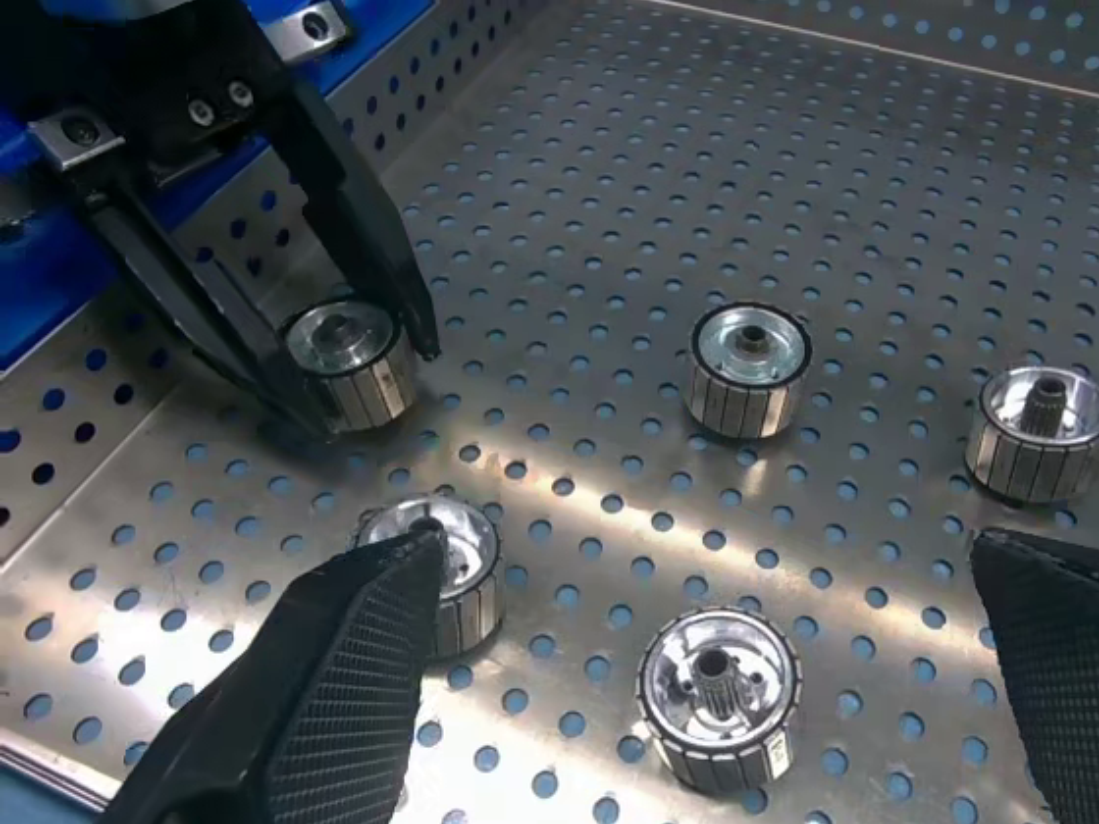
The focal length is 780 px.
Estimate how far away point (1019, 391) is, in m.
0.25
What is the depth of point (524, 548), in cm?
23.1
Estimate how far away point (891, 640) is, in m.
0.22
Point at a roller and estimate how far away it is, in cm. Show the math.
Location: (717, 695)
Edge pixels: (718, 609), (718, 795)
Apparent size = 795 - 609 = 186 px
Physical size ≈ 4.5 cm
Depth = focal length · physical size / apparent size = 780 · 4.5 / 186 = 18.9 cm
